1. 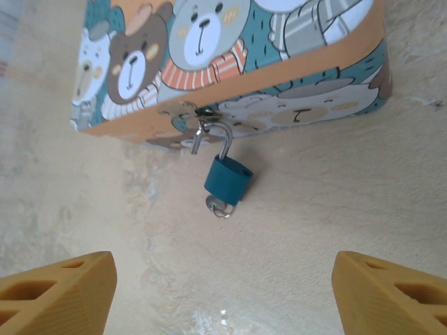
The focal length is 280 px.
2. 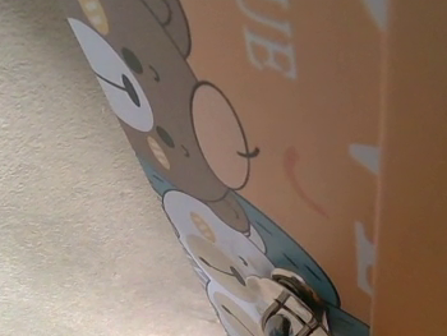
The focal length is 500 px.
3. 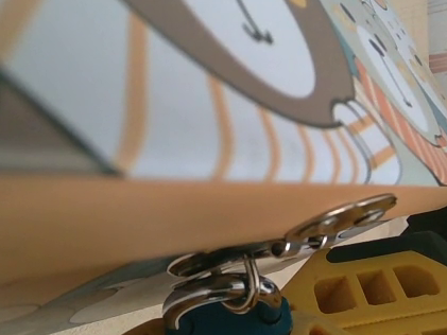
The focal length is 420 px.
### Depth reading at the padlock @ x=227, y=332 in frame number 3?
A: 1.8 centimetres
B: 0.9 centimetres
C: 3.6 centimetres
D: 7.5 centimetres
D

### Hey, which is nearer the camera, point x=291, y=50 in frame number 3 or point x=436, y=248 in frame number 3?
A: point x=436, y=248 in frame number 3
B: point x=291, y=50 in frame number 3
B

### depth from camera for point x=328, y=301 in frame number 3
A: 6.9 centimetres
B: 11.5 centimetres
B

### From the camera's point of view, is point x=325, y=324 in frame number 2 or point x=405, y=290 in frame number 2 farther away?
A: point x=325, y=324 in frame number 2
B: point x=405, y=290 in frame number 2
A

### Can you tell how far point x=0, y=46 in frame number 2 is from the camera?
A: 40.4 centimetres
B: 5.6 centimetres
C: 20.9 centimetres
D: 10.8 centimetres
D

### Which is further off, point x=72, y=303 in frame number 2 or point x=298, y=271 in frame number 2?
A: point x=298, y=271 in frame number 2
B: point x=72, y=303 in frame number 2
B

